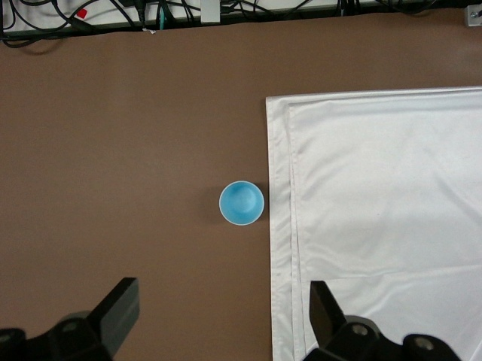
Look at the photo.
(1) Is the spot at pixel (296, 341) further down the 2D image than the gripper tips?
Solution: yes
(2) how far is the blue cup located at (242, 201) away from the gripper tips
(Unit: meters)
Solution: 0.403 m
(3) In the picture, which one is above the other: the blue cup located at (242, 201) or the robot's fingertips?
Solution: the blue cup located at (242, 201)
